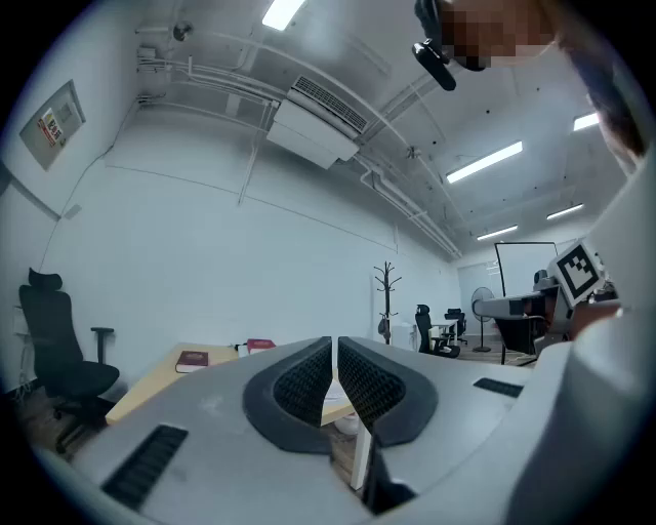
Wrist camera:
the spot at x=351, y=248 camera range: 2.00m
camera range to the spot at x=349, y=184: 2.30m
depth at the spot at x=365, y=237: 2.23m
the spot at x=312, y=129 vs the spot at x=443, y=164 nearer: The spot at x=312, y=129
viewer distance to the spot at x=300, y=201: 1.70m
